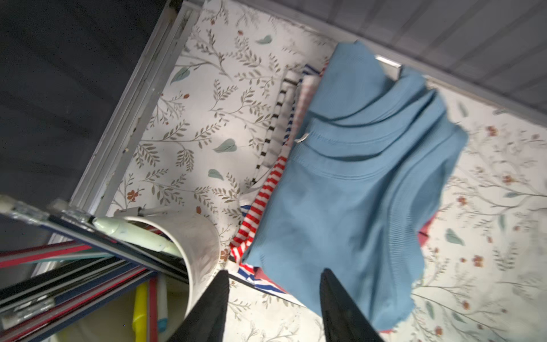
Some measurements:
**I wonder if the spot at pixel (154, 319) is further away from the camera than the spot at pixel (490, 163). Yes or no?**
No

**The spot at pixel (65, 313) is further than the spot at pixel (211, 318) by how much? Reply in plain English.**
Looks like 5.3 cm.

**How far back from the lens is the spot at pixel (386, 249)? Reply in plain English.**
It's 19.1 cm away.

